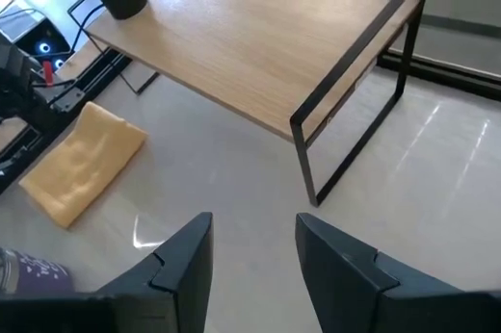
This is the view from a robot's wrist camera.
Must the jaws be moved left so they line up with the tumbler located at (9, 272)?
yes
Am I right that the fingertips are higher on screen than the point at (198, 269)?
yes
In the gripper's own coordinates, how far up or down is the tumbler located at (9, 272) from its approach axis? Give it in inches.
6.9 inches down
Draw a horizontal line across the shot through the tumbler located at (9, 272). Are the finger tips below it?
no
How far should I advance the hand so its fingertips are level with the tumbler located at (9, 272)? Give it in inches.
7.7 inches
